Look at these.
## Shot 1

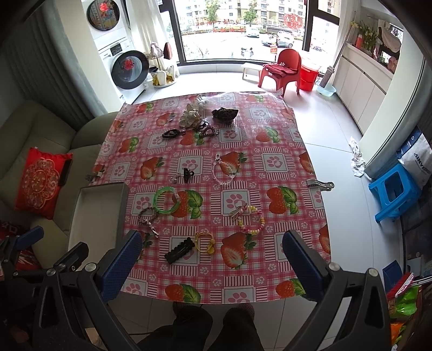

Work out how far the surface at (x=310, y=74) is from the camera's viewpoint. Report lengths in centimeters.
140.5
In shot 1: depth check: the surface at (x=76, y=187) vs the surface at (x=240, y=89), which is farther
surface at (x=240, y=89)
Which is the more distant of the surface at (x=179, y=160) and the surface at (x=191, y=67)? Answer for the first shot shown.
surface at (x=191, y=67)
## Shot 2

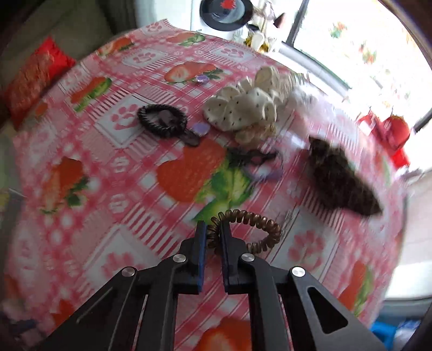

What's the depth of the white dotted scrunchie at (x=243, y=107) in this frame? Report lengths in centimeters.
15.3
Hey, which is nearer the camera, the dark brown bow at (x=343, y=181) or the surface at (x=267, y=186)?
dark brown bow at (x=343, y=181)
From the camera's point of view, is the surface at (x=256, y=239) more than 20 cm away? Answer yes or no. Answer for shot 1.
Yes.
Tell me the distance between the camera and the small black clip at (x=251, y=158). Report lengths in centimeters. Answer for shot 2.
17.2
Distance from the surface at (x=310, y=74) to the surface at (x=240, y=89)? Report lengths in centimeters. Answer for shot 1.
93.2
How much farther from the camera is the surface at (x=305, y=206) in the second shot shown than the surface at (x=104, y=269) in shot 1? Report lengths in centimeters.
9.2
